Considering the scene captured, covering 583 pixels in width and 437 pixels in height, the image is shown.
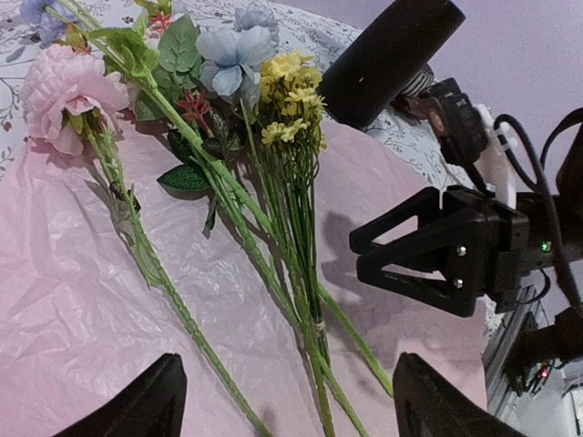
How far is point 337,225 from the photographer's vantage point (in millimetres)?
296

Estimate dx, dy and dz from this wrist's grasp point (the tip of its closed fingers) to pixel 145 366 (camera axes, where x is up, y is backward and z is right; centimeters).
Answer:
(-4.2, -6.8, -8.9)

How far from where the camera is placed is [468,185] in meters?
0.546

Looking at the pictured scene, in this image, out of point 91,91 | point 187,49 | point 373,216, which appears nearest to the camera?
point 91,91

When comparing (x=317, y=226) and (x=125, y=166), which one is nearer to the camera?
(x=125, y=166)

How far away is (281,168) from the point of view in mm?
241

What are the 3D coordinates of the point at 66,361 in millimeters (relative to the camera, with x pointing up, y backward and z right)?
(-88, -138, -133)

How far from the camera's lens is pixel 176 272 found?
202mm

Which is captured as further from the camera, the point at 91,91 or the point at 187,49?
the point at 187,49

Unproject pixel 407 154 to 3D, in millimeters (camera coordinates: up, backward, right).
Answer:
(95, -461, 187)

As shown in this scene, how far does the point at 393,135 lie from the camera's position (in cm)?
46.4

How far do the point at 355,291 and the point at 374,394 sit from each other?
9.6cm

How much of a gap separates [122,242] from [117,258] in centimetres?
1.2

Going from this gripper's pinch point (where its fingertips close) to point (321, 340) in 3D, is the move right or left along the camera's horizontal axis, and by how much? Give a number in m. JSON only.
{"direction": "right", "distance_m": 0.024}

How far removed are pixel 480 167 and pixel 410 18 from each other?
0.216 m

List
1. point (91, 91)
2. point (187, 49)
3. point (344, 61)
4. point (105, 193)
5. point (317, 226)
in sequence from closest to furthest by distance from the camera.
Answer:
1. point (91, 91)
2. point (105, 193)
3. point (187, 49)
4. point (317, 226)
5. point (344, 61)

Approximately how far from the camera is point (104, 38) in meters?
0.176

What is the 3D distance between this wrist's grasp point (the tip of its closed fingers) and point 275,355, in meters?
0.126

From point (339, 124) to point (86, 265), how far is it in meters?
0.318

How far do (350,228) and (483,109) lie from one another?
17.5 centimetres

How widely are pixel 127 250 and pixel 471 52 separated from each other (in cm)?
76.0

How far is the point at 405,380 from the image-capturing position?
3.26 inches

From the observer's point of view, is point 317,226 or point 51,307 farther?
point 317,226

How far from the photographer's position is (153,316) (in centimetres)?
18.0

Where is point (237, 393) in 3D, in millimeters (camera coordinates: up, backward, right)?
(-118, -179, -34)

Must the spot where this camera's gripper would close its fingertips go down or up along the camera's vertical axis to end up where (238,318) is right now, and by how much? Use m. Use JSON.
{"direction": "down", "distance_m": 0.021}

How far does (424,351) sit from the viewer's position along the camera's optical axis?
0.927 ft
